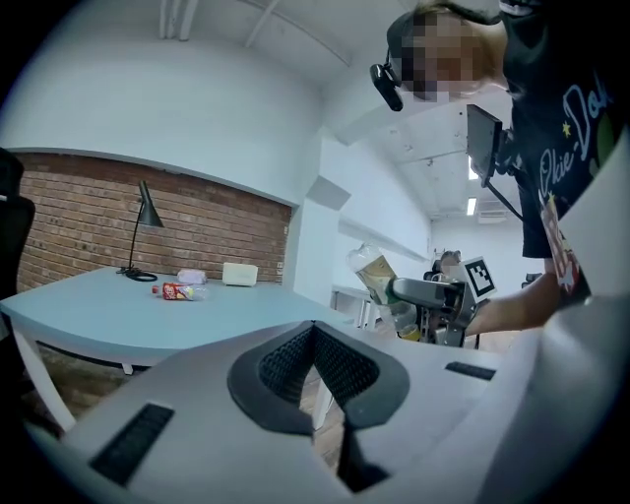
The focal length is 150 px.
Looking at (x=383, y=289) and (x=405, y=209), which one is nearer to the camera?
(x=383, y=289)

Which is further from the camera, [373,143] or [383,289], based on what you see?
[373,143]

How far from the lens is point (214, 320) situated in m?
0.365

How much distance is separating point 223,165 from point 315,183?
0.655 metres

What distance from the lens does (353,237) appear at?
184.7cm

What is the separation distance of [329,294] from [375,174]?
187.8 centimetres

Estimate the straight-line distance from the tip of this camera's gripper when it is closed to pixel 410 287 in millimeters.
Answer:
128

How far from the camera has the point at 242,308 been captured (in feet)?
1.655

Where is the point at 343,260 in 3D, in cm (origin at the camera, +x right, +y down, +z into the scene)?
(35.2, 14.1, 171.6)

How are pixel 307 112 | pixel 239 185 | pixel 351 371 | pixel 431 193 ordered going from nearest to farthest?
pixel 351 371 → pixel 239 185 → pixel 307 112 → pixel 431 193

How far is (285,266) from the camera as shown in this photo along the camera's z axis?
47.50 inches

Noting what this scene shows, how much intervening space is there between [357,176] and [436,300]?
1.890 metres

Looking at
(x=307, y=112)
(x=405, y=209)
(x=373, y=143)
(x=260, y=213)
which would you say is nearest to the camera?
(x=260, y=213)

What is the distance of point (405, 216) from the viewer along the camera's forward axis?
107.98 inches

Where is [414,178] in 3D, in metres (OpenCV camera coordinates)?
(2.310, -1.585, 2.804)

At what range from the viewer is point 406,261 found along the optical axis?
3.147 m

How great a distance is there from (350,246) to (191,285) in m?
1.646

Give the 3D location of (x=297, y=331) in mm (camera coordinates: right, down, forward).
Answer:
(-10, 57, 94)

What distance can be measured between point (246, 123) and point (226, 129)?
6.57 inches

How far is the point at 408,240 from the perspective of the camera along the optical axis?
2.821 m

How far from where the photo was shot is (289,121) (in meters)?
1.088

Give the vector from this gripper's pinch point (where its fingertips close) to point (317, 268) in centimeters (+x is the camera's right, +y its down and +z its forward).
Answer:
(2.9, 11.0, 110.4)

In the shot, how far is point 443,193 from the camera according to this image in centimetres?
303.5

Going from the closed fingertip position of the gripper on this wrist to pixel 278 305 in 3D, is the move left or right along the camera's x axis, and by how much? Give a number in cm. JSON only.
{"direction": "left", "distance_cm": 16.0}

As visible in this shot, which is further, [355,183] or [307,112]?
[355,183]

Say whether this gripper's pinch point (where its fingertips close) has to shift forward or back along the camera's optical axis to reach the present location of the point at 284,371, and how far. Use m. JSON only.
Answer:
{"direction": "back", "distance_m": 0.038}

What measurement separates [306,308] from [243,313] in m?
0.271
